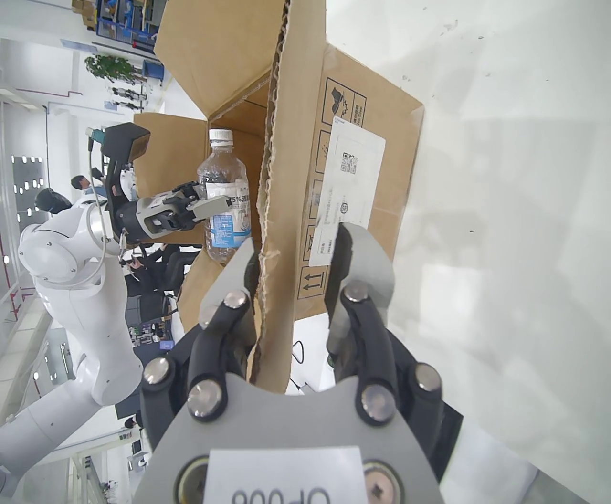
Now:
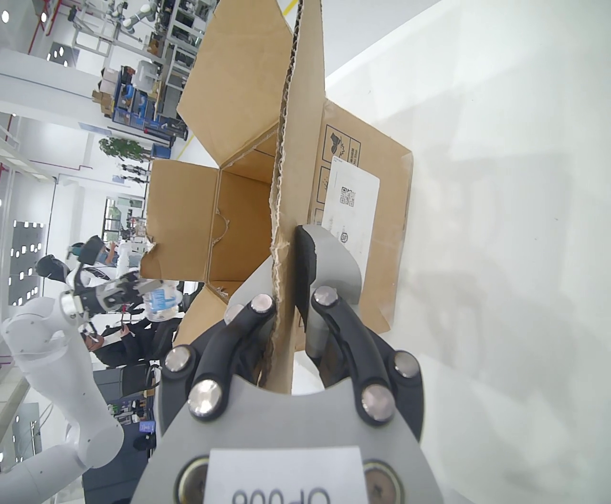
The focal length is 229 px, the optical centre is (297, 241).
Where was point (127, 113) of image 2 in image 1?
[112, 24]
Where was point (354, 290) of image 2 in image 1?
moved
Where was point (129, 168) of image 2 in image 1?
[120, 92]
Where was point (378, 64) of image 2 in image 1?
out of view
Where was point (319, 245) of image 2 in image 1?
moved
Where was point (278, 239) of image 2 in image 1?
moved
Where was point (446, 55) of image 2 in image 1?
out of view
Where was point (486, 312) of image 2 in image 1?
out of view
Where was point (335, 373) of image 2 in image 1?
on the gripper
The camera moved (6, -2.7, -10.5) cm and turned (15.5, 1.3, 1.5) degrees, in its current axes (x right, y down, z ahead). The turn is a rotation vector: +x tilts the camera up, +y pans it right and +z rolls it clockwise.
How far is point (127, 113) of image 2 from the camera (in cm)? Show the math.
In image 1: (112, 24)
Lens distortion: too large to triangulate
Depth ≈ 433.1 cm
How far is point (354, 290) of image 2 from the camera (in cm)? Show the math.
In image 1: it moved, so can't triangulate
Depth ≈ 9.3 cm
